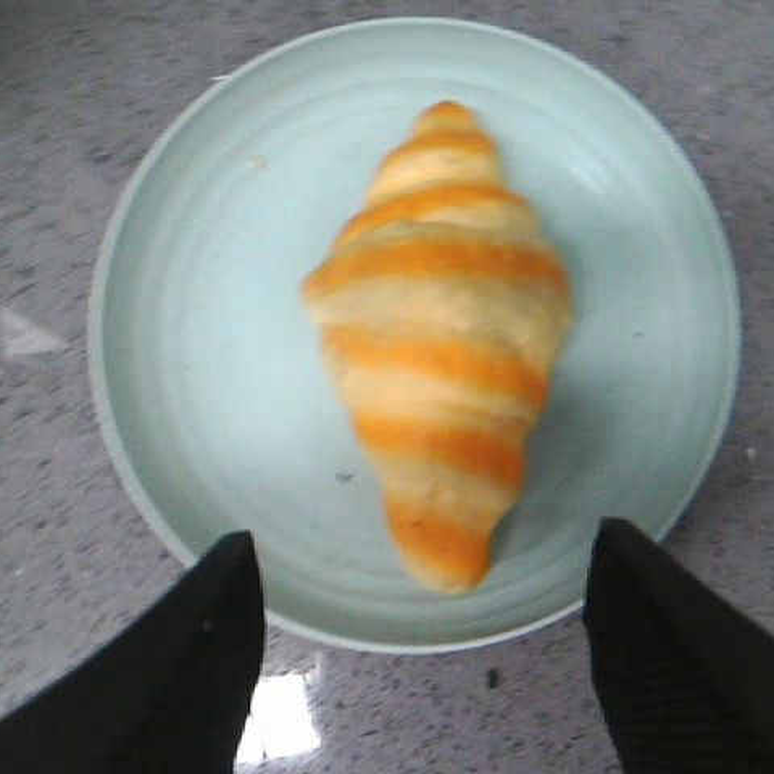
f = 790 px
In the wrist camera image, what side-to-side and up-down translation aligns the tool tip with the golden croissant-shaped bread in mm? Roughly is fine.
right: 3 / up: 12

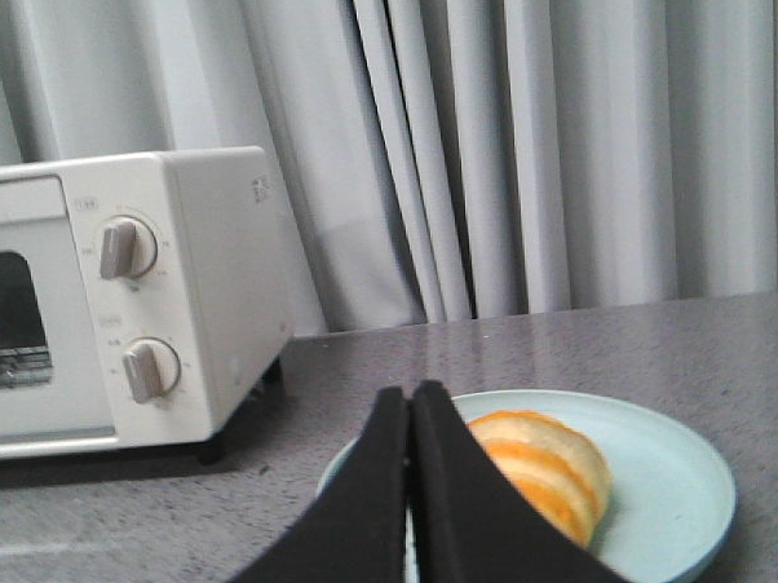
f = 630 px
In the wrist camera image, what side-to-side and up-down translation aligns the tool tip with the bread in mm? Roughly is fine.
right: 66 / down: 121

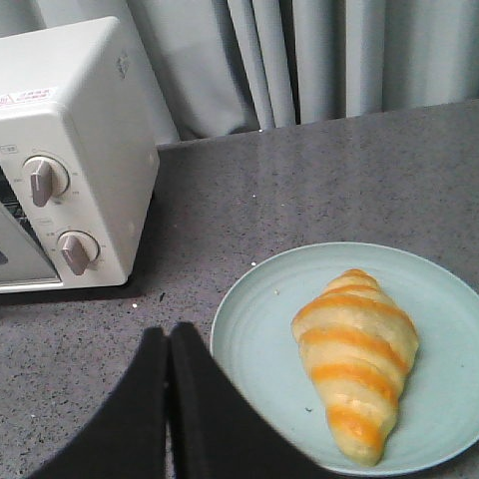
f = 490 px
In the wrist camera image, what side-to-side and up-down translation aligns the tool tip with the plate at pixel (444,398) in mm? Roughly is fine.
right: 183 / down: 151

